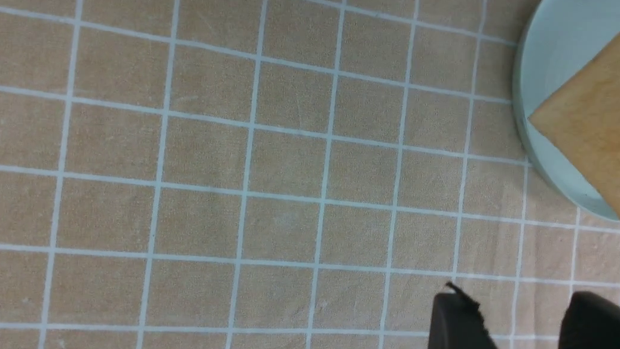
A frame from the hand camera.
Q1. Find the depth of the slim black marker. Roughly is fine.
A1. No slim black marker in view, so I can't say.

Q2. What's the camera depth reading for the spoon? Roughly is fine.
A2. I don't see the spoon anywhere in the frame.

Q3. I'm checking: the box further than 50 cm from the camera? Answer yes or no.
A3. I'd need a view that shows the box, and this one doesn't.

Q4. Between pixel column 589, row 4 and pixel column 348, row 40, what's closest to the camera?
A4. pixel column 348, row 40

Q5. How far back from the lens is pixel column 262, row 159? Roughly is fine.
A5. about 31 cm

